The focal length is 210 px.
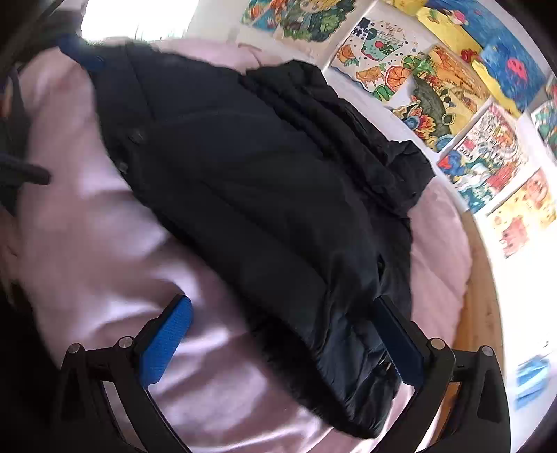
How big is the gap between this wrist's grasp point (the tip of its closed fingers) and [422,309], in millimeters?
267

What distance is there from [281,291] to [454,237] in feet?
1.631

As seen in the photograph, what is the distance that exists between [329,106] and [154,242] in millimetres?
407

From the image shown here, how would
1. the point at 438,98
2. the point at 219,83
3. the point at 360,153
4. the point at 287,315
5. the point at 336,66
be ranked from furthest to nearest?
the point at 336,66, the point at 438,98, the point at 360,153, the point at 219,83, the point at 287,315

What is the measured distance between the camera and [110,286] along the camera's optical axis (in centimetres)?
9.4

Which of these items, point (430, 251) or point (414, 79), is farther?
point (414, 79)

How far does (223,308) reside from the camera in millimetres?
125

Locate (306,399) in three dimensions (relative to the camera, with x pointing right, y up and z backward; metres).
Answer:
(0.017, -0.107, -0.109)

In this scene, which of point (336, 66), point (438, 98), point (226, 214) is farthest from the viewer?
point (336, 66)

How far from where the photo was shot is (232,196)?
12.8cm

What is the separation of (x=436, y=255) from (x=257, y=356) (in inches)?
15.65

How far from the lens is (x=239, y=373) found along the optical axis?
0.362 ft

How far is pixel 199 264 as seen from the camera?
12.8 cm

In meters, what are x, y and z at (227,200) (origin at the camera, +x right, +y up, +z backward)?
(-0.032, 0.021, -0.127)

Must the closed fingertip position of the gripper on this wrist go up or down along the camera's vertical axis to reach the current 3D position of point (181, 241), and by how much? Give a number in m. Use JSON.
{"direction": "up", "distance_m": 0.032}

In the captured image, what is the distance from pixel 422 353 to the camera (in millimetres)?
58

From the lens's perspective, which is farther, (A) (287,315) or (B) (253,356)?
(B) (253,356)

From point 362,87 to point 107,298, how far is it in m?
0.876

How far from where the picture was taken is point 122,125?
11.3 cm

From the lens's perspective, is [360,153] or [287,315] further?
[360,153]

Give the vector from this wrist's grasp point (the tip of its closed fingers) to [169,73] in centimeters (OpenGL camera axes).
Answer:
(-11.9, 20.8, -2.6)

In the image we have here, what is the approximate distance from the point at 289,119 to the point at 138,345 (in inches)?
15.22

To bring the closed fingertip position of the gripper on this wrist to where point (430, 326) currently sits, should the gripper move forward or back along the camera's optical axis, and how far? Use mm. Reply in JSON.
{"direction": "forward", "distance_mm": 119}

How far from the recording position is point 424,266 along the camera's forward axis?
326mm

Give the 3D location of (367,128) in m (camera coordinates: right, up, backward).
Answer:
(0.190, 0.230, -0.397)

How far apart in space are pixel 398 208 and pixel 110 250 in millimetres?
411

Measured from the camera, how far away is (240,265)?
4.07 inches
